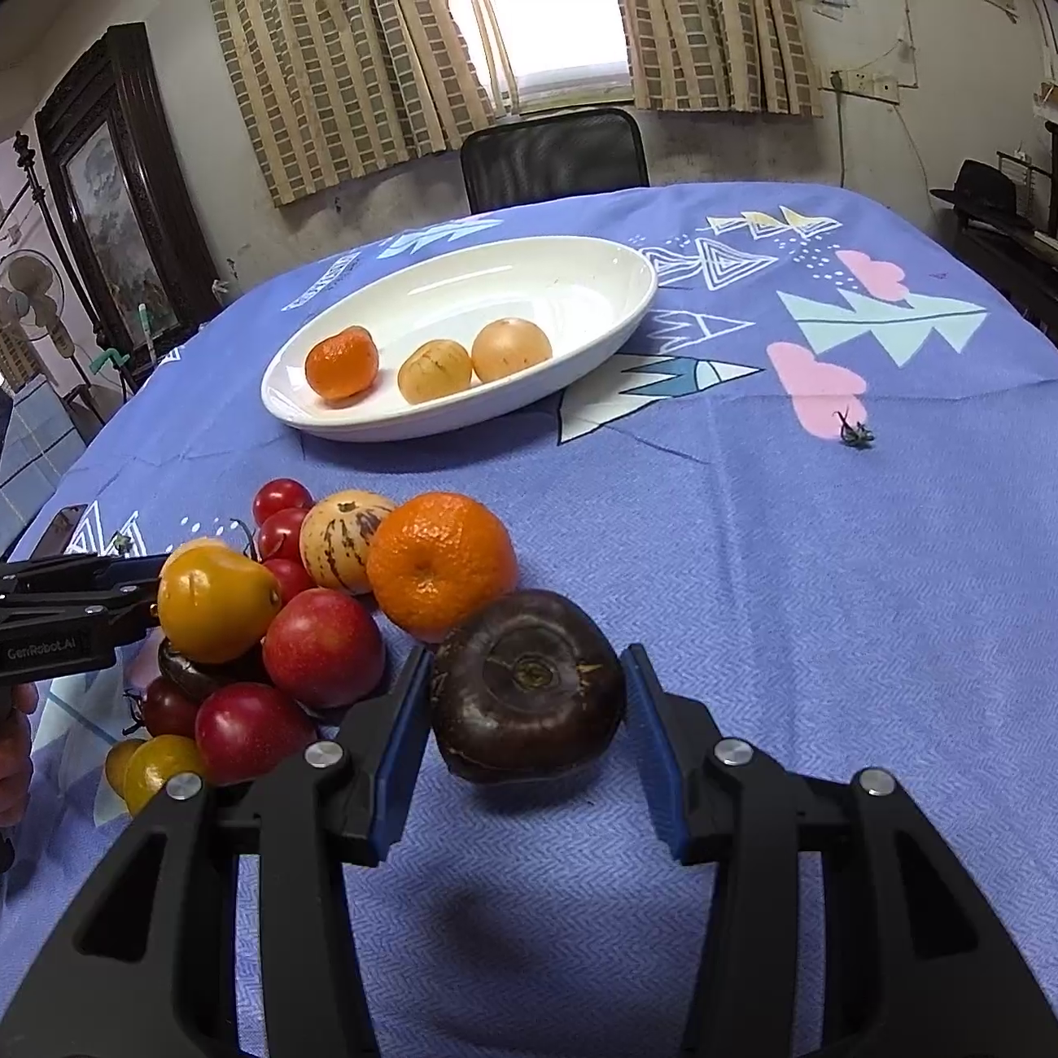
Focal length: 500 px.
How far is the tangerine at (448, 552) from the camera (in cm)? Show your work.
Actual size ~ 4.4 cm
Edges: (377, 604), (497, 518)
Apparent size = sqrt((497 - 377)**2 + (604 - 518)**2) = 148 px
Distance from the camera = focal length * actual size / apparent size = 500 * 4.4 / 148 = 14.9 cm
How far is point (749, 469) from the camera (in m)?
0.183
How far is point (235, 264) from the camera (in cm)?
133.1
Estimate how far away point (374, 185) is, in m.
1.157
